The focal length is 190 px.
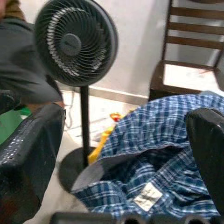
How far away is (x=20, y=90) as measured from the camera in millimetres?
612

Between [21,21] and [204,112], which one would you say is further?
[21,21]

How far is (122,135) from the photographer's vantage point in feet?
1.24

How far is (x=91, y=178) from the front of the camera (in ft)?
1.01

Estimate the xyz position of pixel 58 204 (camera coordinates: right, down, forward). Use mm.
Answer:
(-247, 422, 876)

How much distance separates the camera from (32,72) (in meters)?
0.62

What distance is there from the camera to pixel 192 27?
3.567 ft

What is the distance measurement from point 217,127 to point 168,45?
1.26m

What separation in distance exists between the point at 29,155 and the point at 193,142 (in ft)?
0.25

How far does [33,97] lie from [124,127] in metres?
0.36

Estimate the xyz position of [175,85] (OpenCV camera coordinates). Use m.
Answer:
(0.312, -0.131, 0.947)

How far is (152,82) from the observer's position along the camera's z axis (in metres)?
0.96

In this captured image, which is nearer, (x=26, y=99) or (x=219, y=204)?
(x=219, y=204)

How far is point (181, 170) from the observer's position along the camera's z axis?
31.7 centimetres

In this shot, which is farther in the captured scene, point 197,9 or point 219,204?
point 197,9

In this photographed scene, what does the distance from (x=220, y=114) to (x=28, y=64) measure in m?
0.65

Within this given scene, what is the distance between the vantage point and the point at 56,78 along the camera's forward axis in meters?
0.61
